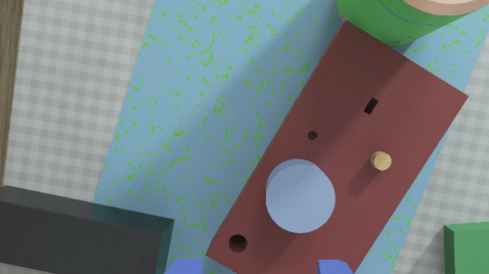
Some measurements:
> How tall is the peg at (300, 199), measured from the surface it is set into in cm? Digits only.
3
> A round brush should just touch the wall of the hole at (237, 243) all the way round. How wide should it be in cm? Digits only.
1
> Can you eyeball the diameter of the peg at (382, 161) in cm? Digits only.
1
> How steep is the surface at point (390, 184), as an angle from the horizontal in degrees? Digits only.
0
